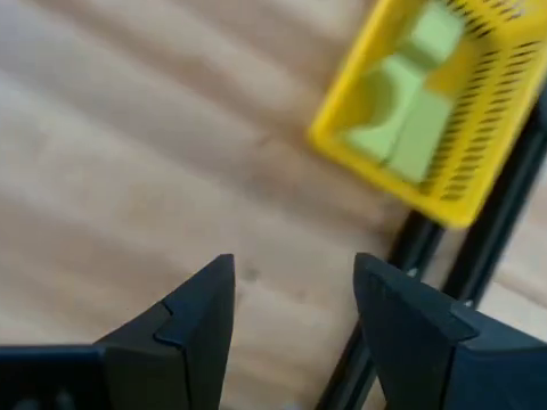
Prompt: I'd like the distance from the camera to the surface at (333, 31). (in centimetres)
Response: About 25.3 cm.

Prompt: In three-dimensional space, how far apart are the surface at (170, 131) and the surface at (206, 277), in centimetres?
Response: The distance is about 16.6 cm.

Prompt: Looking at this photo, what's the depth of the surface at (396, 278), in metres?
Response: Looks like 0.087 m.

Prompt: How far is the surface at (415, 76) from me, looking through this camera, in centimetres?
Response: About 23.5 cm.

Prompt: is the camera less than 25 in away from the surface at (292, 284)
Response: yes

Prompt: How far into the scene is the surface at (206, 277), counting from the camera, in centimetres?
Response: 8.7 cm or so.

